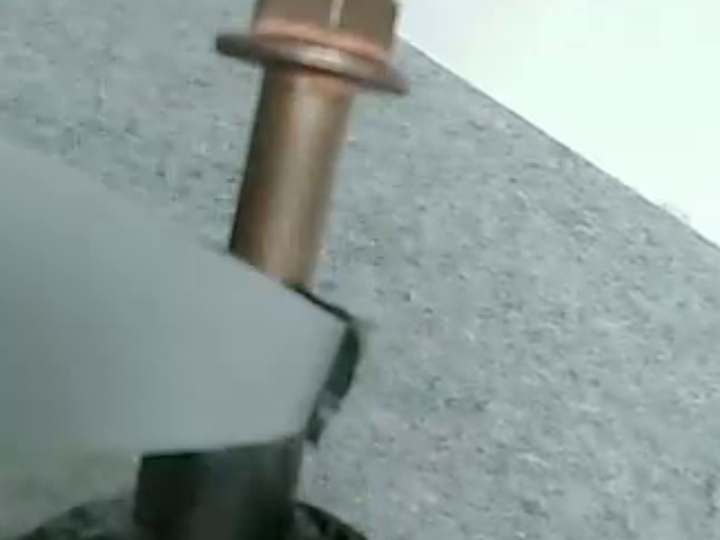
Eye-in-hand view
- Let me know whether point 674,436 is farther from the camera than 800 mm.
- no
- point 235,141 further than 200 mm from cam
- yes
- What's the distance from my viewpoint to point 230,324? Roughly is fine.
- approx. 95 mm
